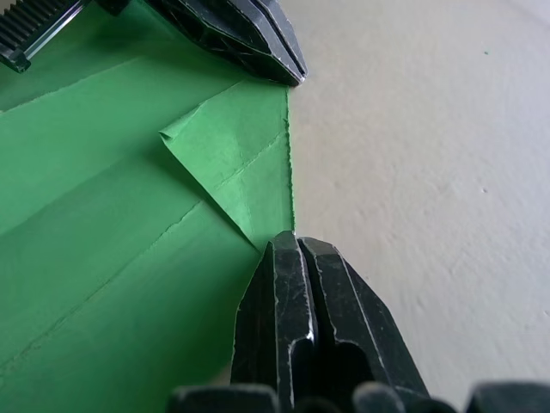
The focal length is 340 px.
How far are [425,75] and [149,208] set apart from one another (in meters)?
0.131

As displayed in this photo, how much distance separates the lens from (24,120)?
0.117 meters

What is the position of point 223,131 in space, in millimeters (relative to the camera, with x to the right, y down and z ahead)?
(-19, -27, 125)

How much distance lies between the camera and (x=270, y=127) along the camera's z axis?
0.128 meters

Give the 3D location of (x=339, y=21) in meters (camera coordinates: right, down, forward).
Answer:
(0.031, -0.089, 0.162)

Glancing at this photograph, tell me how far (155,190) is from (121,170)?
0.049 feet

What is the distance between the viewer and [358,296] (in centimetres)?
6.8

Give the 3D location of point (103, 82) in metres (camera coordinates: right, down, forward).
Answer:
(-0.066, -0.047, 0.128)

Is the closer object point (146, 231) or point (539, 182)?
point (146, 231)

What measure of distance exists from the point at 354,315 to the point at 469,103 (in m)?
0.125

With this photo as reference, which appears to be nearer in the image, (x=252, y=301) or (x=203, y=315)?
(x=252, y=301)

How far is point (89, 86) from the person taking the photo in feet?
0.416

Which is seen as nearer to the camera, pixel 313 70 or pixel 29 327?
pixel 29 327

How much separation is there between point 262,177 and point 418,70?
0.310 feet

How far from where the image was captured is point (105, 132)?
0.120m

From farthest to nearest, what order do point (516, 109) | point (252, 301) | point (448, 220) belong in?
point (516, 109) > point (448, 220) > point (252, 301)

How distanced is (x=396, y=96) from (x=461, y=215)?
0.190 feet

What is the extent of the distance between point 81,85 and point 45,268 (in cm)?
7.1

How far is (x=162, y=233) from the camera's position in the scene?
0.102 metres

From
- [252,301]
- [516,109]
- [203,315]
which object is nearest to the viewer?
[252,301]

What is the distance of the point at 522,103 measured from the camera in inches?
5.79

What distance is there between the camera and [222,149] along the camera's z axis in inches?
4.73

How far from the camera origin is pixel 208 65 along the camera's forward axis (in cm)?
13.4
